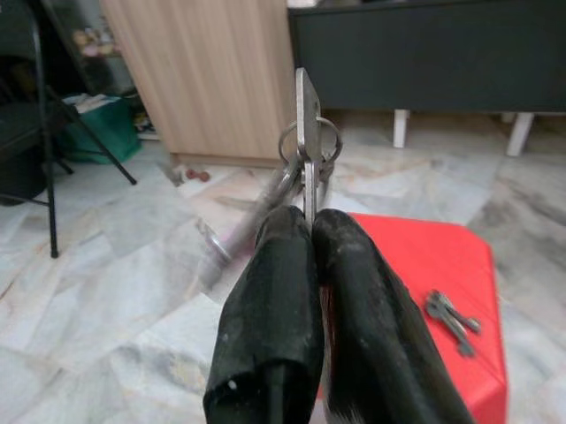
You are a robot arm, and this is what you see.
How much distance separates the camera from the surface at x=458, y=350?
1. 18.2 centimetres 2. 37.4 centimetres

2

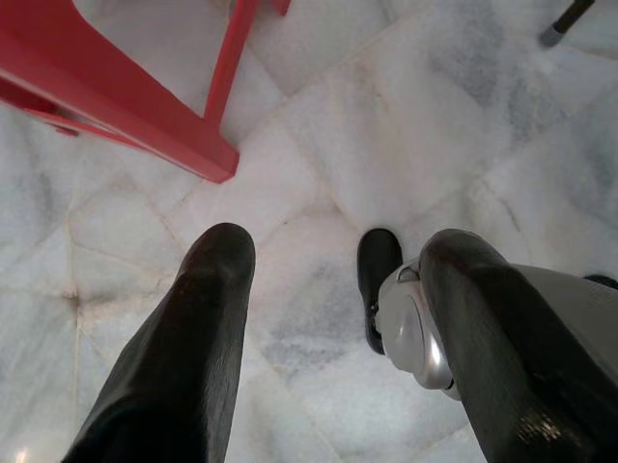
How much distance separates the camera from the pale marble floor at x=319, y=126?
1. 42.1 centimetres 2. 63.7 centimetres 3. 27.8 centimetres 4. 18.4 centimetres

2

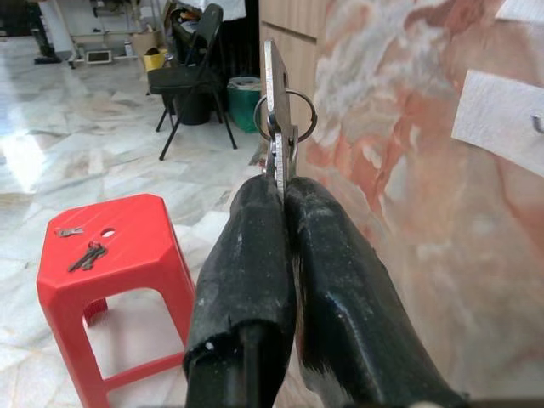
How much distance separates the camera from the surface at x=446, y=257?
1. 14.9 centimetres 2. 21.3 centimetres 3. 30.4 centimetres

2

